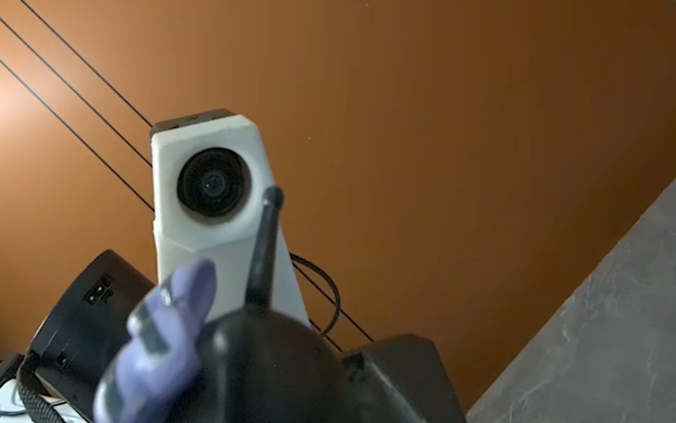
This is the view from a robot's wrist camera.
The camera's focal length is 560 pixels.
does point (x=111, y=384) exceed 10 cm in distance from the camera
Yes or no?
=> no
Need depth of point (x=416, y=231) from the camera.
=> 72.2 cm
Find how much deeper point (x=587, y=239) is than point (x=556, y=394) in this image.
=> 10.2 cm
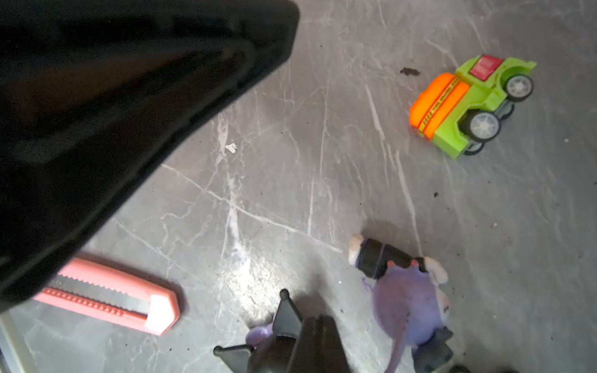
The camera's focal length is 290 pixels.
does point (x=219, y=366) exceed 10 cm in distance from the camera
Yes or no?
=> yes
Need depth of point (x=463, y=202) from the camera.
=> 14.6 cm
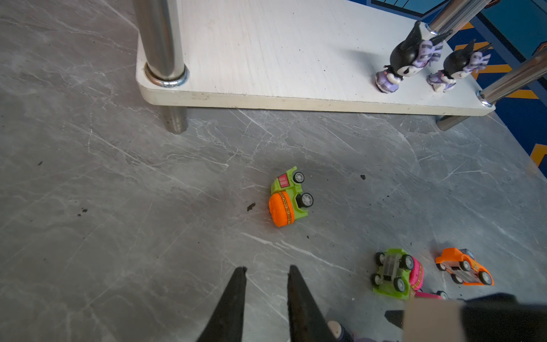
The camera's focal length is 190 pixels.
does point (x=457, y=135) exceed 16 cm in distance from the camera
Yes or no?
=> yes
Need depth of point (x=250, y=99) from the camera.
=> 17.0 cm
